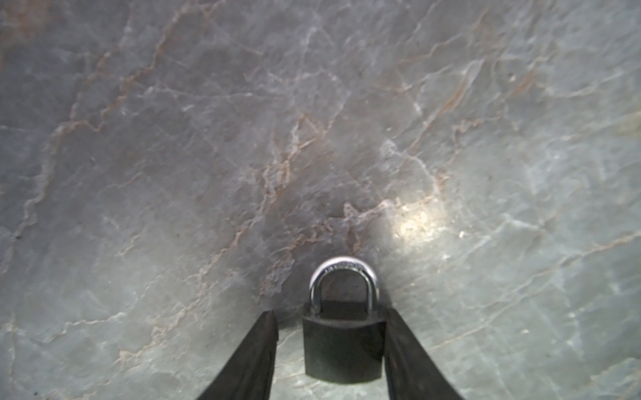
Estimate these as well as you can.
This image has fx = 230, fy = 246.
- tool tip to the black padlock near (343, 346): 1.3 cm.
